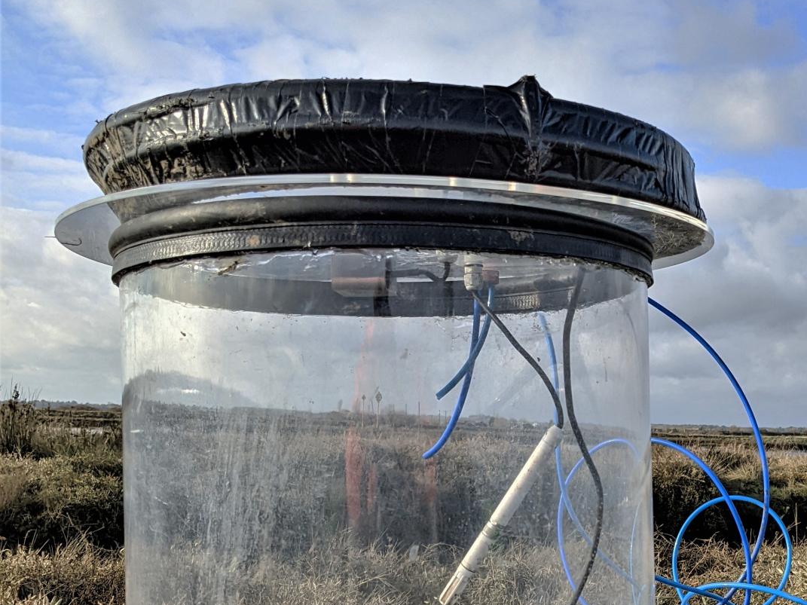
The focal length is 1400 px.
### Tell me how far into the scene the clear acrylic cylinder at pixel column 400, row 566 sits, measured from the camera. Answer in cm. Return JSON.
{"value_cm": 81.3}

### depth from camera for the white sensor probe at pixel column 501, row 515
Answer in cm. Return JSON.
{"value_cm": 79.5}

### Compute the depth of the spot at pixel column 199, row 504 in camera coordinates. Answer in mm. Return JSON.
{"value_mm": 767}

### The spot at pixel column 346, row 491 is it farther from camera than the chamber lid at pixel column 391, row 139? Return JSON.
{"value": true}

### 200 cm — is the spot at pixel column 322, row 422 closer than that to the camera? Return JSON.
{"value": true}

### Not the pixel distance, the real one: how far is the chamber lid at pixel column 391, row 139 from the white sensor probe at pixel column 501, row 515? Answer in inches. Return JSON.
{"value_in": 8.9}

